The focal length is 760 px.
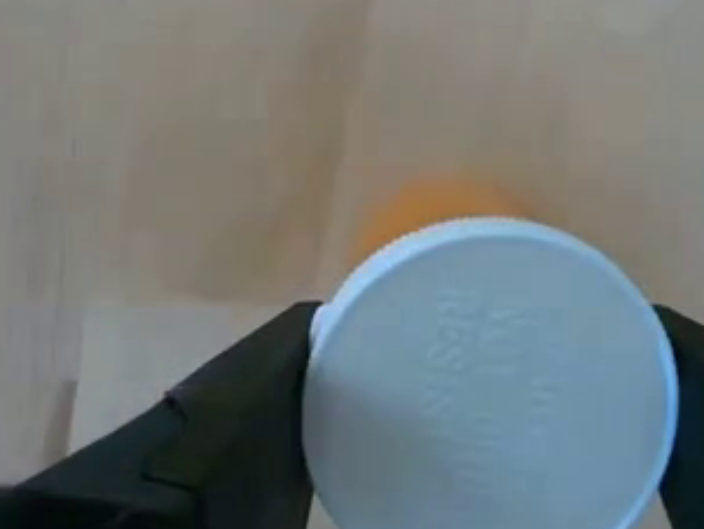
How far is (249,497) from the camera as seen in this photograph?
0.07 metres

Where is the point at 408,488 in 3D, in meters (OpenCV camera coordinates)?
(0.007, 0.026, 0.092)

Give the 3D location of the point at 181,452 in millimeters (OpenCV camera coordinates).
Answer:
(-14, 16, 67)

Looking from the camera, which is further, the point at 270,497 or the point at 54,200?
the point at 54,200

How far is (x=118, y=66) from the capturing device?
0.15m

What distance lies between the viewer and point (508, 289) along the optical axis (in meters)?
0.09

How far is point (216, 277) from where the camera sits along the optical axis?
0.17 meters

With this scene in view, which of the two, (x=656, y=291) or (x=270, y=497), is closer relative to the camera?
(x=270, y=497)

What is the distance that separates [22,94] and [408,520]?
11.5cm

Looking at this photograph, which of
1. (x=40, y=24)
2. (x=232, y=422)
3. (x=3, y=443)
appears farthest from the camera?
(x=3, y=443)

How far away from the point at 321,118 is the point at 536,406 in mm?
87

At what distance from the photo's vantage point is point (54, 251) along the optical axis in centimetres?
16.3

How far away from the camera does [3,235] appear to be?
162 mm

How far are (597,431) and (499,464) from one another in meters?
0.01

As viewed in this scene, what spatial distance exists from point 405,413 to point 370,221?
0.251ft

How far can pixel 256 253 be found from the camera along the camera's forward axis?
16.4cm

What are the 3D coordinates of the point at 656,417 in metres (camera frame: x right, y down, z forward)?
(0.037, 0.019, 0.090)

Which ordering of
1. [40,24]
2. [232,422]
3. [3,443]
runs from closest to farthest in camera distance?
1. [232,422]
2. [40,24]
3. [3,443]

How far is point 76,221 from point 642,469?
0.12 meters

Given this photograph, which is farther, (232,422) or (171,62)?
(171,62)

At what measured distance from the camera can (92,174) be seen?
15.9cm

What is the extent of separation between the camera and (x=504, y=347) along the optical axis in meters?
0.09
